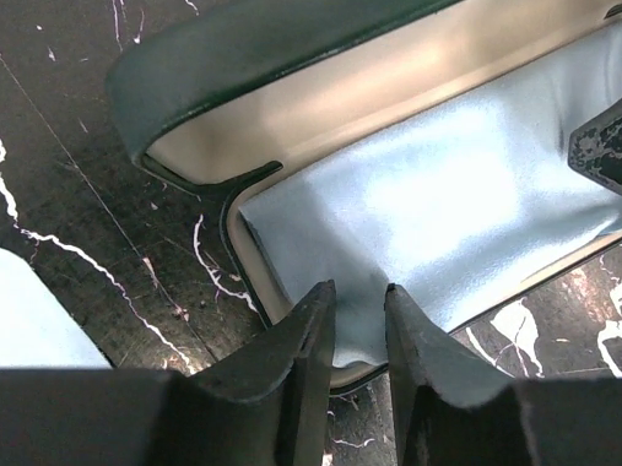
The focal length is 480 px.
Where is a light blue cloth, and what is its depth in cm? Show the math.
Location: (454, 202)
Endpoints: (432, 108), (518, 283)
Size in pixels = sqrt((518 - 432)**2 + (283 - 108)**2) = 195 px
True size ~ 6.3 cm
Distance from the camera = focal length * true size / size in pixels = 480 * 6.3 / 195 = 15.5 cm
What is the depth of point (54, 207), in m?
0.14
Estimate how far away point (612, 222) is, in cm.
16.0
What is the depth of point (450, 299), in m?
0.15
